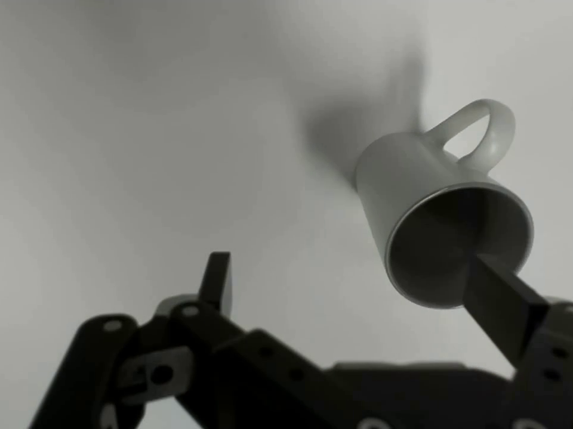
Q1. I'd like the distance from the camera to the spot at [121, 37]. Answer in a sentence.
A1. Its depth is about 30.6 centimetres.

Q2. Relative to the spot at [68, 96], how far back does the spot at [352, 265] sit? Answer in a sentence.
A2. The spot at [352, 265] sits 8.5 centimetres further back.

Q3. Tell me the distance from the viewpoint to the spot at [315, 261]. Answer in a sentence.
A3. It's 40.4 centimetres away.

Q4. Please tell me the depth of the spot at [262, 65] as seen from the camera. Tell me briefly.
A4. Estimated at 32.0 centimetres.

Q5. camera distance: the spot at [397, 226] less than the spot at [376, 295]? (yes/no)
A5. yes

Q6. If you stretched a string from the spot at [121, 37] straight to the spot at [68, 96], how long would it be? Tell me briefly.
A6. Straight line: 6.2 centimetres.

